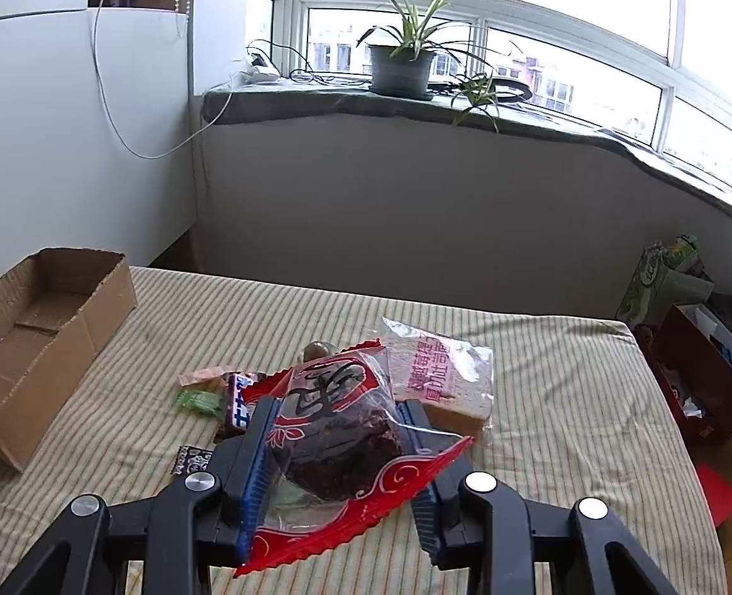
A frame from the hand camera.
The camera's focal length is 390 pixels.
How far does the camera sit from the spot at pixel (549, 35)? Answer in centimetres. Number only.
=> 109.9
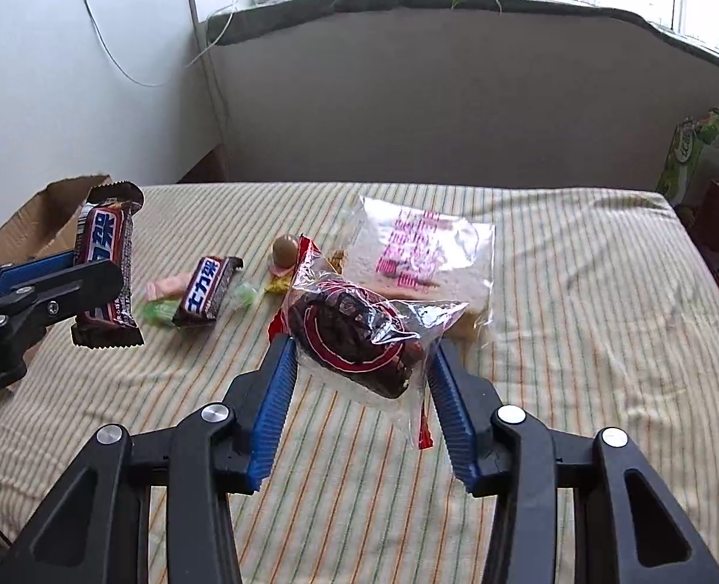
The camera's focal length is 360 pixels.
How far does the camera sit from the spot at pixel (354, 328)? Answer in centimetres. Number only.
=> 9.7
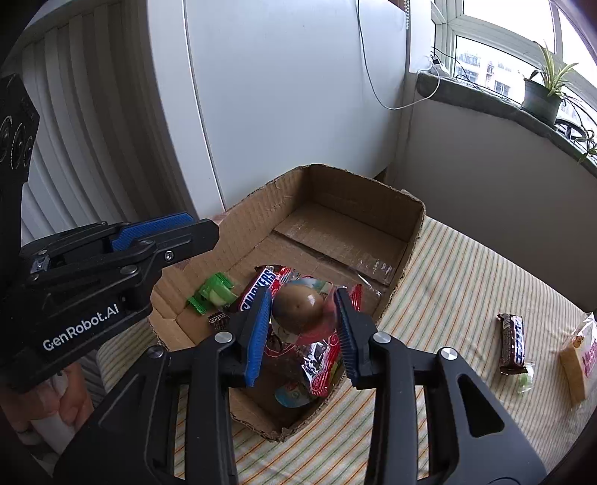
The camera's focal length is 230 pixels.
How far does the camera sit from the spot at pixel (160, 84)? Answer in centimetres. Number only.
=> 14.0
